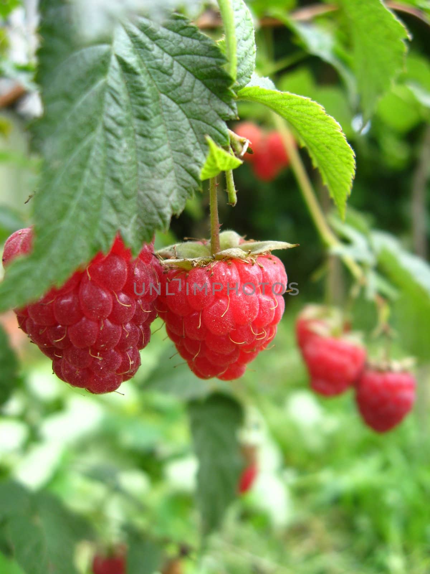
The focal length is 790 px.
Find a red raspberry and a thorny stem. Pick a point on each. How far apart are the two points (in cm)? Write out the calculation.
Red raspberry: at (223, 312), depth ~ 12.3 cm
Thorny stem: at (313, 199), depth ~ 20.7 cm
Difference in the image plane ~ 3.6 cm
Depth difference = 20.7 - 12.3 = 8.4 cm
Total distance = sqrt(difference in the image plane**2 + depth difference**2) = sqrt(3.6**2 + 8.4**2) = 9.1 cm
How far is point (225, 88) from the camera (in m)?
0.110
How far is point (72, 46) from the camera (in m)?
0.103
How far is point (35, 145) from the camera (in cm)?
10.1
